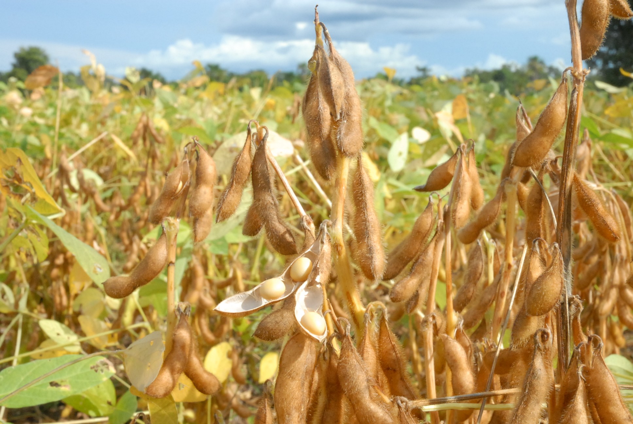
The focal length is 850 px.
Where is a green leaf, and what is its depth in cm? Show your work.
Location: (78, 250)
Opposite edges: (28, 206), (108, 277)
Size in the image = sqrt((108 - 28)^2 + (277 - 206)^2) = 107 px
Real size: about 5.3 cm
Depth = focal length * real size / size in the image = 850 * 5.3 / 107 = 42.1 cm
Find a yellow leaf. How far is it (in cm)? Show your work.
Location: (144, 359)
Opposite edges: (134, 386), (157, 331)
Size in the image = sqrt((157 - 134)^2 + (386 - 331)^2) = 60 px
Real size: about 2.4 cm
Depth = focal length * real size / size in the image = 850 * 2.4 / 60 = 34.0 cm
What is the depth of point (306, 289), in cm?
28.6
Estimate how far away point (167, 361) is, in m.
0.335
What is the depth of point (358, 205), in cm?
31.4
